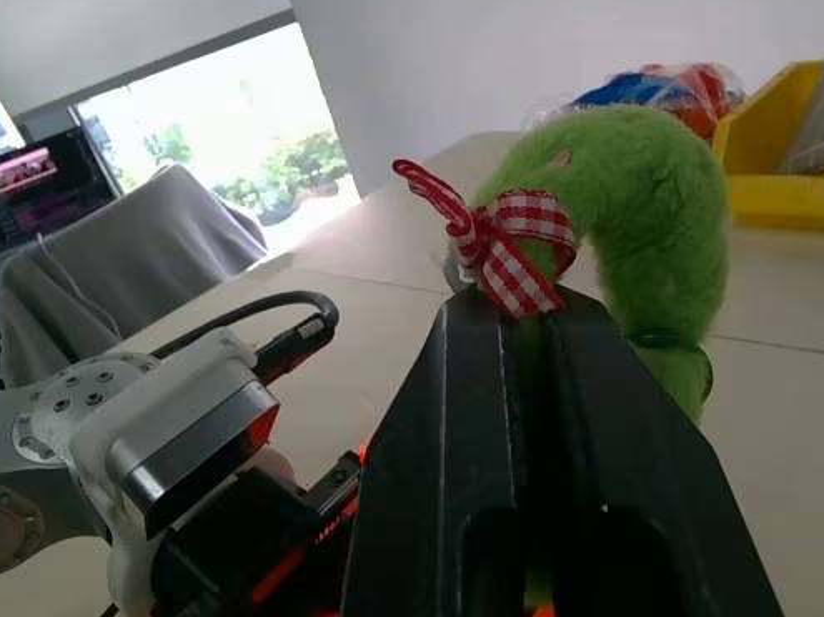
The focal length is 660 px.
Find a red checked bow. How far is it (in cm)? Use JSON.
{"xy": [486, 230], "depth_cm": 9.0}
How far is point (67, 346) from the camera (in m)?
0.938
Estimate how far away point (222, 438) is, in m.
0.169
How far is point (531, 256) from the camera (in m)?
0.088
